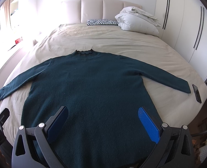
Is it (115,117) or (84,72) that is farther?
(84,72)

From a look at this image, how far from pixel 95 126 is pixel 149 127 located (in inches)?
6.70

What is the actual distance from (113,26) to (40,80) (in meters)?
1.446

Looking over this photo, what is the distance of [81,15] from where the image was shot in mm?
1354

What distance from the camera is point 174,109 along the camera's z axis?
268 millimetres

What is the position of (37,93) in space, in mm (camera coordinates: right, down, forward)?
(-259, 37, 262)

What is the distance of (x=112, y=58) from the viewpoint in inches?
18.40

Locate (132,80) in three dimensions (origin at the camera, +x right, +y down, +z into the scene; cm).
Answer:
(12.0, -1.6, 34.4)

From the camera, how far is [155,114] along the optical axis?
24.7cm

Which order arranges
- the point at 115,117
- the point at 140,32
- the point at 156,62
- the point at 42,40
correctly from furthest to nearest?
the point at 140,32
the point at 42,40
the point at 156,62
the point at 115,117

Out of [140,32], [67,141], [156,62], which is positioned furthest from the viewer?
[140,32]

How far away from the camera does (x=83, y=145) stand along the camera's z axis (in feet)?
0.575

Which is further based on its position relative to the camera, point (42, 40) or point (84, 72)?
point (42, 40)

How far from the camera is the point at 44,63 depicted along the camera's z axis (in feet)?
1.323

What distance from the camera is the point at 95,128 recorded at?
21.0 cm

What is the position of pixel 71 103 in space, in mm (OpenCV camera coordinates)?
(-103, 62, 257)

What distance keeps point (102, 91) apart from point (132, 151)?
8.67 inches

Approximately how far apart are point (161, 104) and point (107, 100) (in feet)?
0.741

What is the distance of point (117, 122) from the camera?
225 millimetres

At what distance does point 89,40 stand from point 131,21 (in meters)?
0.763

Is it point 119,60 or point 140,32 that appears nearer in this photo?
point 119,60

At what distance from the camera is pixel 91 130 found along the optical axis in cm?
20.4

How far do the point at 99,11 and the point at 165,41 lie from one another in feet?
5.388
